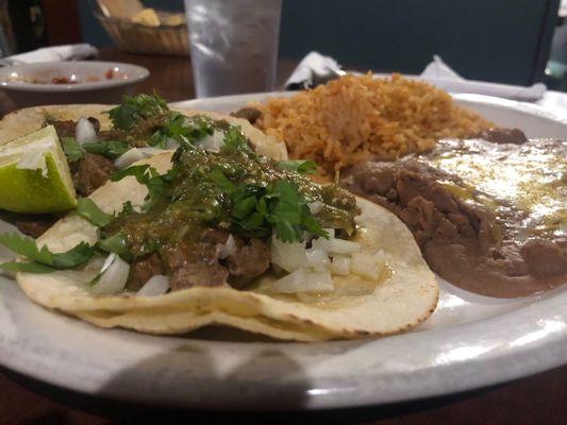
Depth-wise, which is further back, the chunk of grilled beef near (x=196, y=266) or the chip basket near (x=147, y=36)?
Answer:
the chip basket
